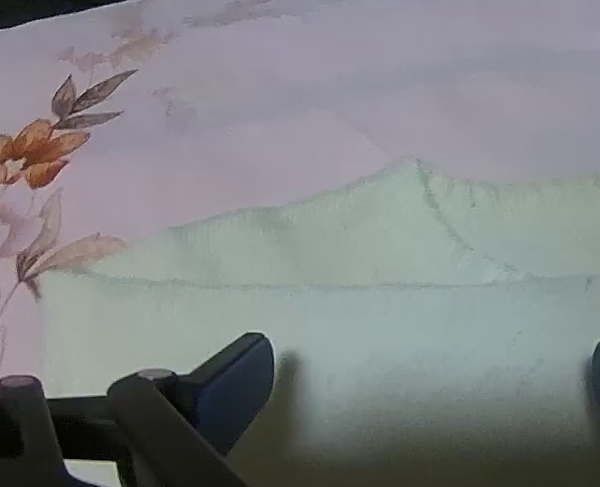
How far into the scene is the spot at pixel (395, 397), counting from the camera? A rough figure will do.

17 cm

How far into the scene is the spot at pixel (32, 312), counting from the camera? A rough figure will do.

21 cm

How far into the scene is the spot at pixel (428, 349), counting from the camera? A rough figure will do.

18 cm

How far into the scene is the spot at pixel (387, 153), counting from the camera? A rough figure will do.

24 cm

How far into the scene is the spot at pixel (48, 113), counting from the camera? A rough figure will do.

29 cm

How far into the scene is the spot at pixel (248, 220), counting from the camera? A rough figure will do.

22 cm

